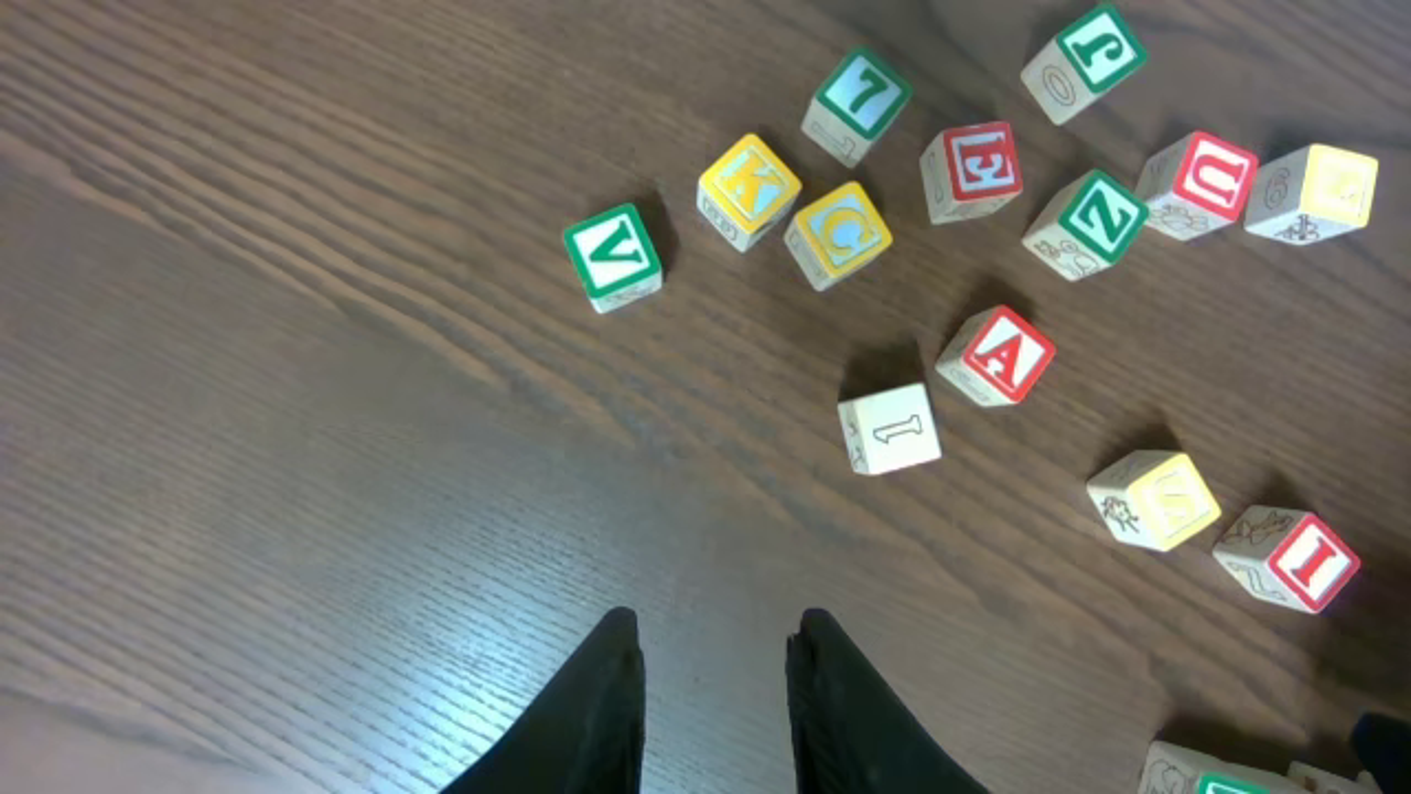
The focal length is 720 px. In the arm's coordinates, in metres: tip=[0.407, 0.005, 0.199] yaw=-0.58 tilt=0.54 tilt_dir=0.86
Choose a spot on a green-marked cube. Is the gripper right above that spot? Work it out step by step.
Green-marked cube: at (609, 243)
Going straight down, the gripper lands at: (668, 519)
Offset right in the image ≈ -0.025 m
Offset up in the image ≈ 0.107 m
Image right, in the arm's axes = (cos(yaw), sin(yaw)) = (cos(-0.58), sin(-0.58)) = (0.836, -0.548)
Image up, in the arm's axes = (-sin(yaw), cos(yaw)) = (0.548, 0.836)
Move = offset right × image right + offset up × image up = -0.025 × (0.836, -0.548) + 0.107 × (0.548, 0.836) = (0.038, 0.103) m
Target = tip + move = (0.407, 0.005) + (0.038, 0.103) = (0.445, 0.108) m
Length of the move = √(0.038² + 0.103²) = 0.110 m
Lined up (within 0.02 m)? 0.110 ≥ 0.02, so no
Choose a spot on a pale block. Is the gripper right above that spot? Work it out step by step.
Pale block: at (889, 422)
Going straight down, the gripper lands at: (668, 519)
Offset right in the image ≈ 0.084 m
Offset up in the image ≈ 0.040 m
Image right, in the arm's axes = (cos(yaw), sin(yaw)) = (cos(-0.58), sin(-0.58)) = (0.836, -0.548)
Image up, in the arm's axes = (-sin(yaw), cos(yaw)) = (0.548, 0.836)
Move = offset right × image right + offset up × image up = 0.084 × (0.836, -0.548) + 0.040 × (0.548, 0.836) = (0.092, -0.013) m
Target = tip + move = (0.407, 0.005) + (0.092, -0.013) = (0.499, -0.008) m
Length of the move = √(0.092² + (-0.013)²) = 0.093 m
Lined up (within 0.02 m)? 0.093 ≥ 0.02, so no
